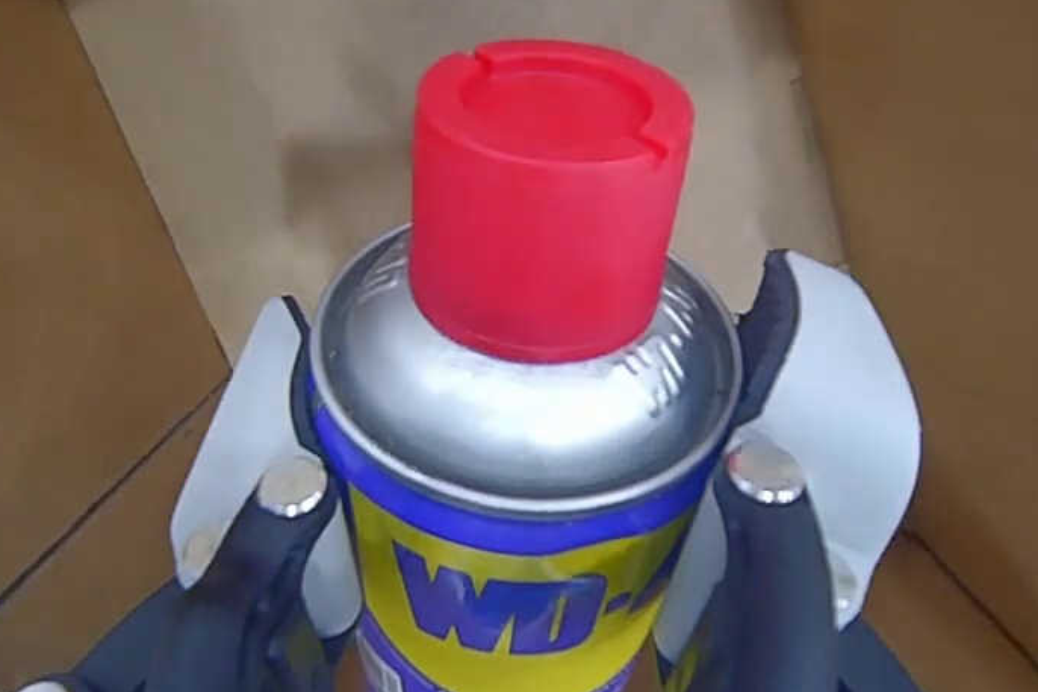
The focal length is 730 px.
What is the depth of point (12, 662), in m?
0.139
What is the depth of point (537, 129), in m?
0.076
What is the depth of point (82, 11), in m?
0.231
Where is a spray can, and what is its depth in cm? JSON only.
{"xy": [527, 385], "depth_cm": 8.5}
